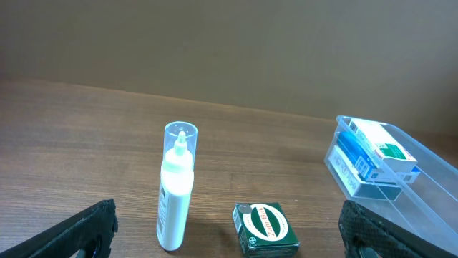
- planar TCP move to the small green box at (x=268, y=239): 0.044 metres right and 0.153 metres down
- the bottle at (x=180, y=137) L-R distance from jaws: 0.040 metres left
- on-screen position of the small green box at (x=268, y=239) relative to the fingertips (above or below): below
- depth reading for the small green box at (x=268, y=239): 0.261 metres
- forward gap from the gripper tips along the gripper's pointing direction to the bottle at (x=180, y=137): 0.101 metres
